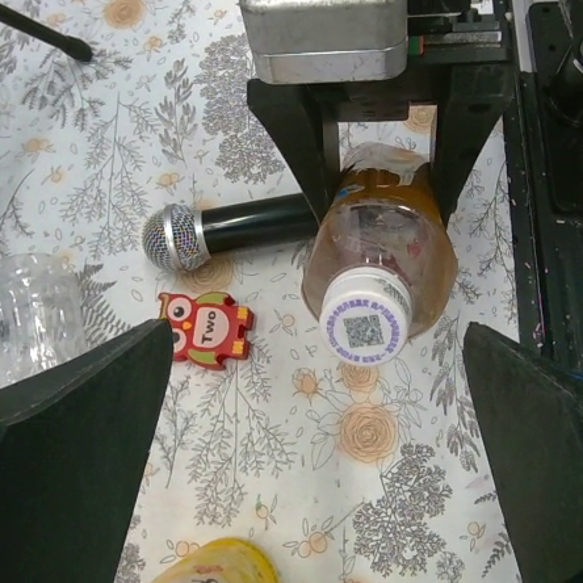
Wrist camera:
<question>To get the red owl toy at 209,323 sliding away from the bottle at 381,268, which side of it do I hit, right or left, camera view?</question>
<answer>right</answer>
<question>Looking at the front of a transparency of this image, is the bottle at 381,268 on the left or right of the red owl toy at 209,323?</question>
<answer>right</answer>
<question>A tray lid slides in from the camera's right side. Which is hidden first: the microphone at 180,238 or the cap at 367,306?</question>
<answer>the cap</answer>
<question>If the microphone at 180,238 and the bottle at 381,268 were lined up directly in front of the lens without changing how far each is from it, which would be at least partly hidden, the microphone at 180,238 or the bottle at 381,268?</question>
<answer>the microphone</answer>
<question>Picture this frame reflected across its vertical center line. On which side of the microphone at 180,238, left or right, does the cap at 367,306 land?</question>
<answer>left</answer>
